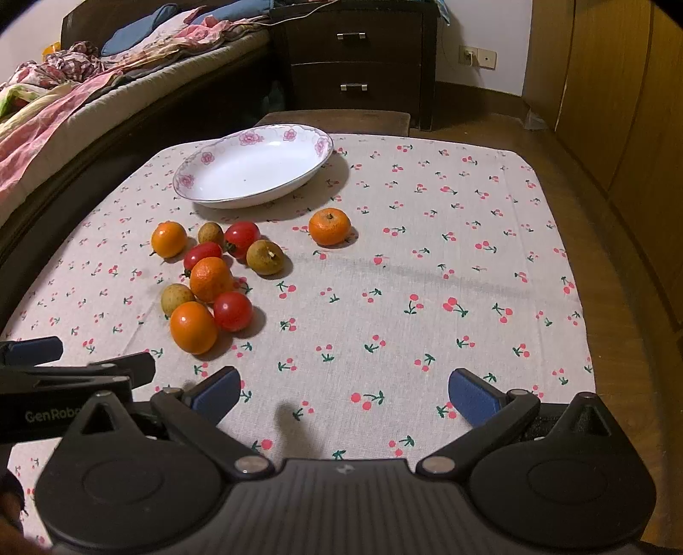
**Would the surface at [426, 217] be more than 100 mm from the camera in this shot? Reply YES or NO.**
YES

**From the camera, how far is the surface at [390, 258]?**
24.8 cm

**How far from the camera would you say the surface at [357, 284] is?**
23.5 cm

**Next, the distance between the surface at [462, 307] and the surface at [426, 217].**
10.3 cm

